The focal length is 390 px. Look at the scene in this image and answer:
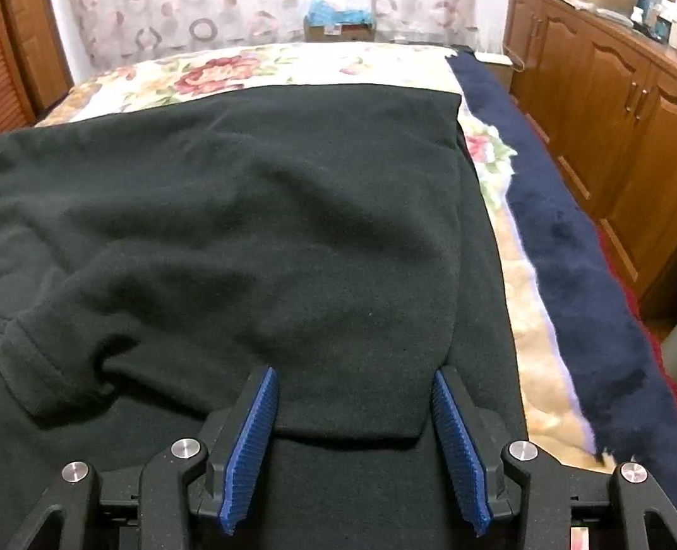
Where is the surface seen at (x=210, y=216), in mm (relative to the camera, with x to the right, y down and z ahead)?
(-53, -24, 153)

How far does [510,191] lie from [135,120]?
0.57 meters

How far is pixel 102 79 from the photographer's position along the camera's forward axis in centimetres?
108.5

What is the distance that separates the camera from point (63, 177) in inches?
7.77

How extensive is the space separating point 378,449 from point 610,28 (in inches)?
55.92

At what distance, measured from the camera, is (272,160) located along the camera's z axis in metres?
0.16

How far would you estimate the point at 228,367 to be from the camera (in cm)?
12.6

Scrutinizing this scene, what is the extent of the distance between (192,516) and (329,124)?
0.18 m

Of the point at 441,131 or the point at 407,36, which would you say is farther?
the point at 407,36

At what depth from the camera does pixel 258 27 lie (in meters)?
1.65

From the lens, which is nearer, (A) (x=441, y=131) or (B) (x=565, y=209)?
(A) (x=441, y=131)

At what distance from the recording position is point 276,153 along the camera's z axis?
0.17 m

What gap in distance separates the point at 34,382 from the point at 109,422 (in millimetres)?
34

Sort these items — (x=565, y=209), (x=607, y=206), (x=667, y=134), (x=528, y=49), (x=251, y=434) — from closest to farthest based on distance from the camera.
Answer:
(x=251, y=434) < (x=565, y=209) < (x=667, y=134) < (x=607, y=206) < (x=528, y=49)

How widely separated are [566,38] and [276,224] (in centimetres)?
159.1

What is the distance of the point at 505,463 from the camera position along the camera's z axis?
0.230 feet

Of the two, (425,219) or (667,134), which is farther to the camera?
(667,134)

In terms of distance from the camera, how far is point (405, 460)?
10.5cm

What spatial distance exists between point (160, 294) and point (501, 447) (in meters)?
0.12

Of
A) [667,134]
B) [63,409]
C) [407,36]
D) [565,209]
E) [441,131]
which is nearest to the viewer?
[63,409]

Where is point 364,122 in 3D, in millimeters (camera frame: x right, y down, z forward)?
(13, -78, 189)

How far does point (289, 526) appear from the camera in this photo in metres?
0.09

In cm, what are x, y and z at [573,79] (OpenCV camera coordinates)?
(87.9, -74.2, 113.6)
